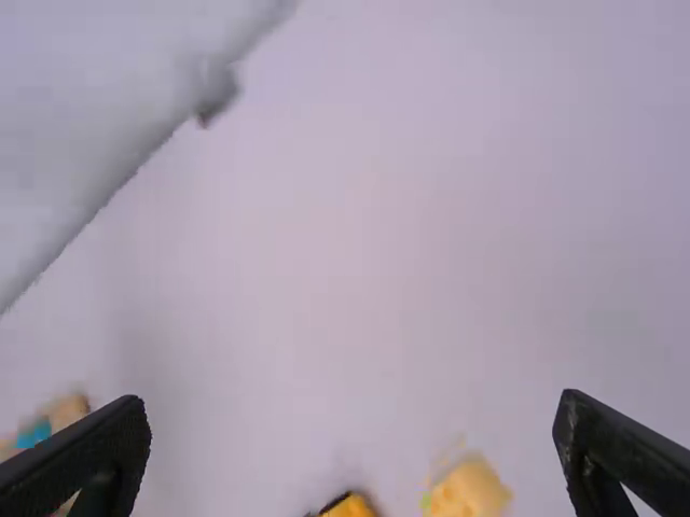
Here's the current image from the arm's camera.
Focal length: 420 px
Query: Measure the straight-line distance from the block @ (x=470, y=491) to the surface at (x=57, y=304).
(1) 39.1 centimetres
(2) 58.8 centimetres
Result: (2) 58.8 centimetres
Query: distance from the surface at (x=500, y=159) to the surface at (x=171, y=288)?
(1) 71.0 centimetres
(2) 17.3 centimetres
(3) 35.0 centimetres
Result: (3) 35.0 centimetres
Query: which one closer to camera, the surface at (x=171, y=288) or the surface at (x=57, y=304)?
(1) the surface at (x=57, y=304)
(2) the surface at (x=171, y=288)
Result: (2) the surface at (x=171, y=288)
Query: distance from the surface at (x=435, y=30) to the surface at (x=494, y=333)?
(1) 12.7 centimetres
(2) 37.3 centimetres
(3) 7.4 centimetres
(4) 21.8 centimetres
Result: (4) 21.8 centimetres
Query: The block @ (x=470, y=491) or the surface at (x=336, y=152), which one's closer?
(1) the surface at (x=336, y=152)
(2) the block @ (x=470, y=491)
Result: (2) the block @ (x=470, y=491)
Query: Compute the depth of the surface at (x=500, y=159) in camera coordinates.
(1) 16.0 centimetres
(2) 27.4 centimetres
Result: (2) 27.4 centimetres
